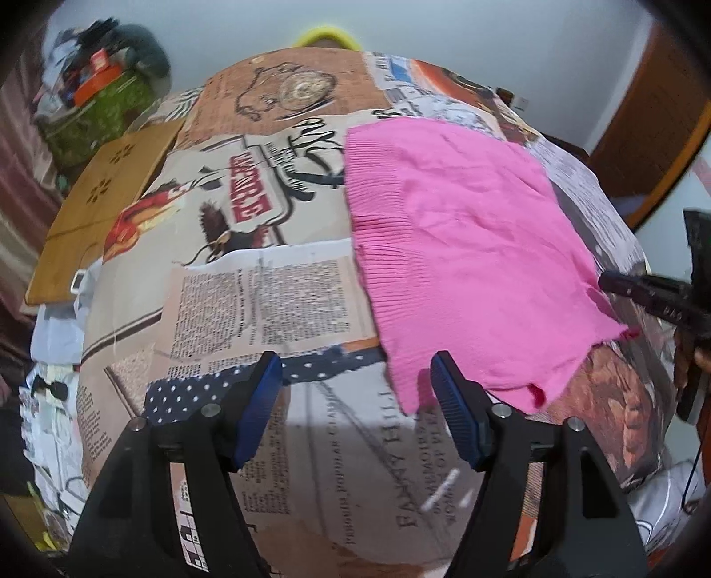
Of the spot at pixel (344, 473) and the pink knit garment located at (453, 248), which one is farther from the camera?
Probably the pink knit garment located at (453, 248).
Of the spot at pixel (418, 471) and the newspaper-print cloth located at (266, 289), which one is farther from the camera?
Probably the newspaper-print cloth located at (266, 289).
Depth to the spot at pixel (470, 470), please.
That's 0.109 meters.
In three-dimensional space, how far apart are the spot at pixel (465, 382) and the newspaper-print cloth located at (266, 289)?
~0.159 meters
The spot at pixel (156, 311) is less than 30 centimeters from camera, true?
yes
